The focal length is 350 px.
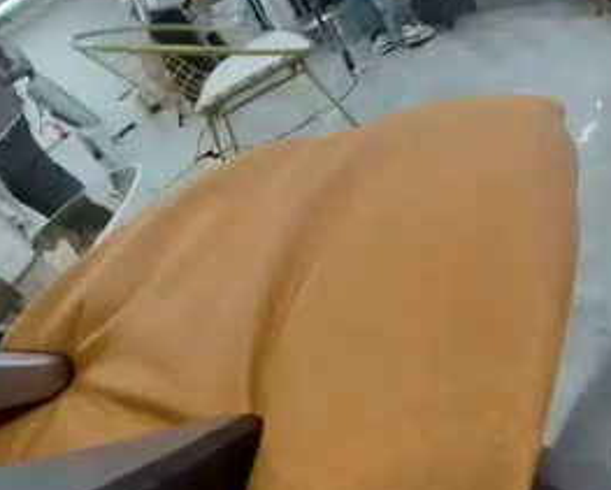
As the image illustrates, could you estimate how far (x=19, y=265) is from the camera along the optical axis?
57.2cm

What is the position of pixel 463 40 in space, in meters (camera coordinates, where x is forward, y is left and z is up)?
(1.595, -0.824, 1.101)

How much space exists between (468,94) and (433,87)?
0.664 ft

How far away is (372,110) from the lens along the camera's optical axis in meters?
1.44

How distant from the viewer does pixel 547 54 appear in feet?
3.70

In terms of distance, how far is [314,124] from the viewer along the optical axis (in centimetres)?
160.3

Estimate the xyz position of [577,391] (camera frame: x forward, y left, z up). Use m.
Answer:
(0.422, -0.413, -0.228)

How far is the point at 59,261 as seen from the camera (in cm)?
74.9

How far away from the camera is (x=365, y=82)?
5.672ft

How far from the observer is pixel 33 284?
583mm

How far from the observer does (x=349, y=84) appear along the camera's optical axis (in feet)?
5.92

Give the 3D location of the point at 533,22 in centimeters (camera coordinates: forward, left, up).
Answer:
(141.8, -116.5, 118.1)

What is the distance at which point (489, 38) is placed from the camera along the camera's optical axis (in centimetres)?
148.3
